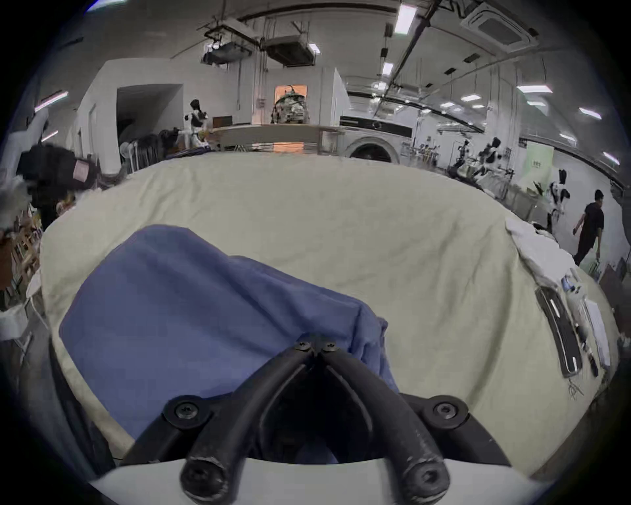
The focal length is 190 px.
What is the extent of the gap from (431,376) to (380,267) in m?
0.123

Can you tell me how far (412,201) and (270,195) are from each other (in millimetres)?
297

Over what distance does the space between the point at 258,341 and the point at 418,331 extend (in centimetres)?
14.8

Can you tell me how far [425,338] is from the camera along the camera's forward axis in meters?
0.128

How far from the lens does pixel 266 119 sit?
5295mm

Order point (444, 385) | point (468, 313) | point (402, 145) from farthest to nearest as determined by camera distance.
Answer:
1. point (402, 145)
2. point (468, 313)
3. point (444, 385)

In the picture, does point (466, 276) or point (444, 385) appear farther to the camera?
point (466, 276)

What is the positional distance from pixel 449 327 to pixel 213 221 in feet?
1.068

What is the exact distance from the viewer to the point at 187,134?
2681 mm

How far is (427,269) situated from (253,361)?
212mm

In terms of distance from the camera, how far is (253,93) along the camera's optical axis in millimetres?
4299

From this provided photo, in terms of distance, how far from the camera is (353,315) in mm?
170

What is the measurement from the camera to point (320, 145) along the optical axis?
1.357 meters

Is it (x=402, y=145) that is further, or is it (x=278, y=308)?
(x=402, y=145)

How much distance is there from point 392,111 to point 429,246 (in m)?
7.845

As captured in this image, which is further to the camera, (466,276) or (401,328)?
(466,276)

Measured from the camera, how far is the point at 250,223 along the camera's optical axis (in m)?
0.255

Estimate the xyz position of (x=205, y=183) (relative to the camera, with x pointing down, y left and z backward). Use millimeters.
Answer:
(-171, 273, -395)

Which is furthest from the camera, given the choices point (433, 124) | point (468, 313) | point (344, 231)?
point (433, 124)

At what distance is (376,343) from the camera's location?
15.1 cm

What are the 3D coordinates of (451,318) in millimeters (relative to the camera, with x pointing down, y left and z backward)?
(63, -130, -141)

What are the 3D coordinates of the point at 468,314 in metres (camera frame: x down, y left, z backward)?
(0.063, -0.154, -0.141)

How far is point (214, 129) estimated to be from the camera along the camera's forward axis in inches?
33.41
